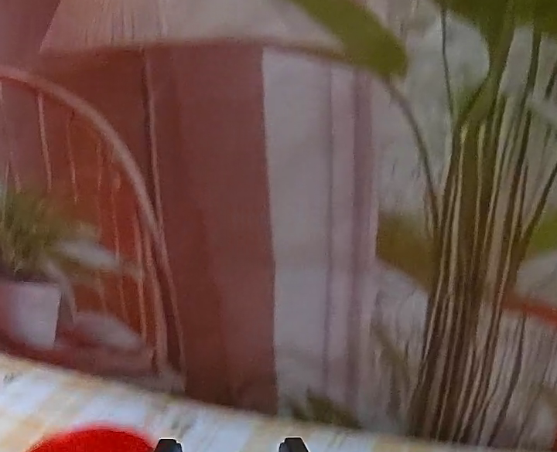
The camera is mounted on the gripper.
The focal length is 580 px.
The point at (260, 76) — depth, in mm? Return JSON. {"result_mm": 473}
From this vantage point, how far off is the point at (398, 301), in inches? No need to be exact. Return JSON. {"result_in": 20}
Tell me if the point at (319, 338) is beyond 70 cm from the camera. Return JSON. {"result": false}
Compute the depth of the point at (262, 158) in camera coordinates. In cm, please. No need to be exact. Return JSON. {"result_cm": 50}
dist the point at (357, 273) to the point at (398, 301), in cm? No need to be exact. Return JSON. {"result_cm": 4}
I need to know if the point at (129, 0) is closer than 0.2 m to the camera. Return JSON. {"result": false}
